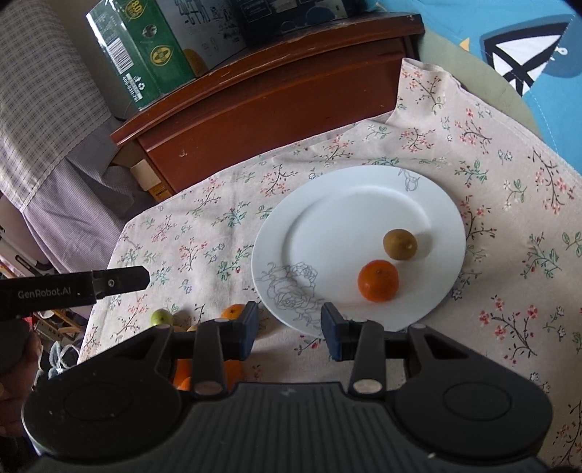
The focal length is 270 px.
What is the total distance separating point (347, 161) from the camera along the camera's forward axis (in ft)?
1.078

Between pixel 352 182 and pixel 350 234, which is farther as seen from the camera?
pixel 352 182

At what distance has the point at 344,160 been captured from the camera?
1.096 ft

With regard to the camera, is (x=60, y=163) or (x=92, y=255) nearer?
(x=60, y=163)

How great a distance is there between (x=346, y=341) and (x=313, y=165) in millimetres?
286

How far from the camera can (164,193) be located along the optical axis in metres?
0.610

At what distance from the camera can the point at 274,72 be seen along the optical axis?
30.9 cm

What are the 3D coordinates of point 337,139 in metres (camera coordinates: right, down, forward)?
(0.075, -0.158, 0.381)

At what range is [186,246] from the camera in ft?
1.167

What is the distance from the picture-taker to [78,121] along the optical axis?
1.469 feet

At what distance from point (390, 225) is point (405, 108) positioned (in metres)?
0.205

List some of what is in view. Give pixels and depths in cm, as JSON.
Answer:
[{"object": "white plate", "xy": [356, 203], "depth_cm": 28.1}, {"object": "small brown fruit", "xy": [399, 243], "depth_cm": 20.4}]

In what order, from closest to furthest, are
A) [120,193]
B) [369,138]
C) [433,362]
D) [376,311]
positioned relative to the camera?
[433,362]
[376,311]
[369,138]
[120,193]

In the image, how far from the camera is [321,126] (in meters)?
0.378

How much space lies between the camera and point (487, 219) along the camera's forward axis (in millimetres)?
211

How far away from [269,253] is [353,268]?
0.281 ft

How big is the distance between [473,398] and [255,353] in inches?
7.63

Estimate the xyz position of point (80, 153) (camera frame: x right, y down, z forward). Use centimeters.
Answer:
(-47.5, -21.0, 46.4)
